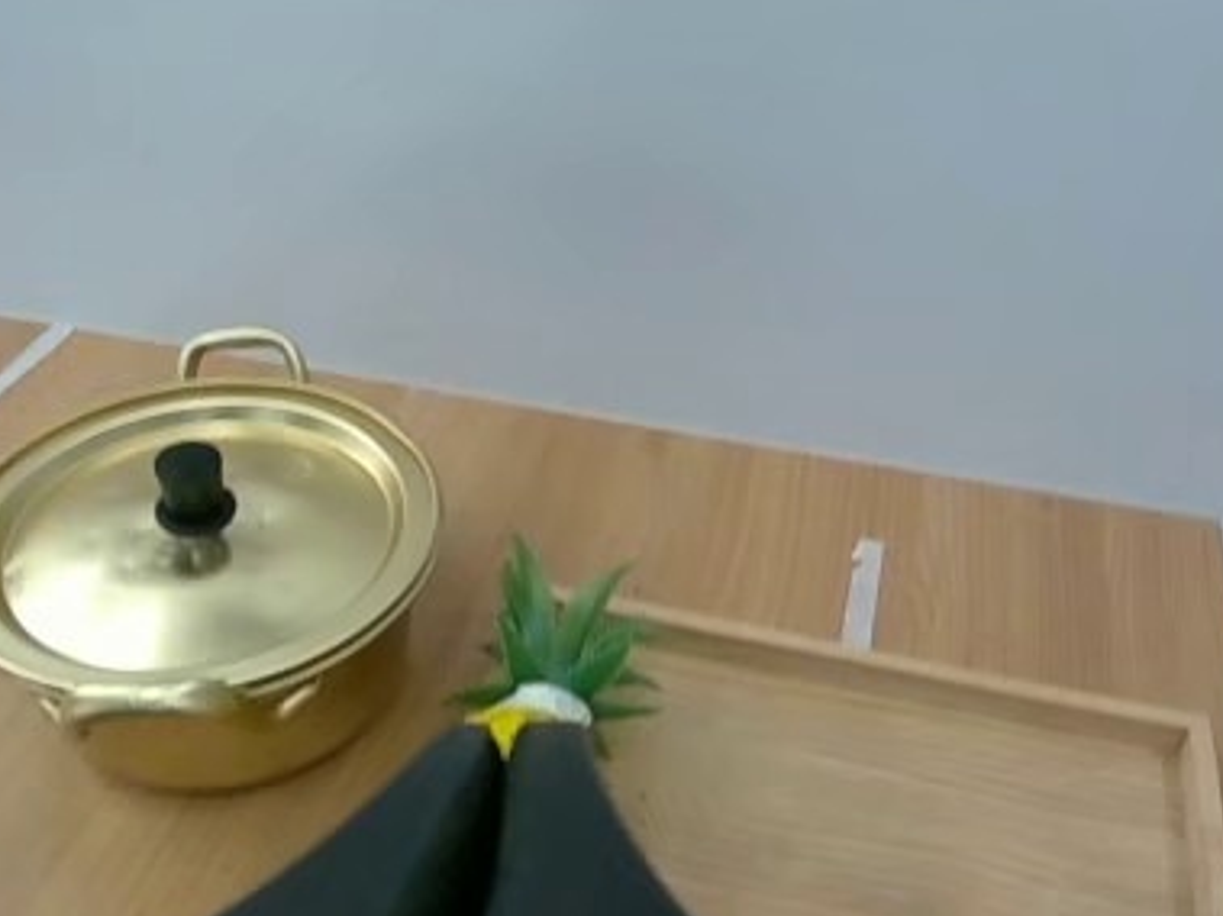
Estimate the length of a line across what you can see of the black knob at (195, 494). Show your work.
Physical size ≈ 3.2 cm
Edge pixels: (195, 443), (195, 533)
Size in pixels = 533 - 443 = 90 px
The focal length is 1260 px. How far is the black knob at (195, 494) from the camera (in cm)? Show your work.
Depth = focal length · physical size / size in pixels = 1260 · 3.2 / 90 = 44.8 cm
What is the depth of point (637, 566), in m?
0.546
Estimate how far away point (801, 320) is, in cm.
57.5
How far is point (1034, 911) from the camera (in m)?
0.406
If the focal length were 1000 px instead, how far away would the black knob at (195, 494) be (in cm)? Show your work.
Depth = focal length · physical size / size in pixels = 1000 · 3.2 / 90 = 35.6 cm
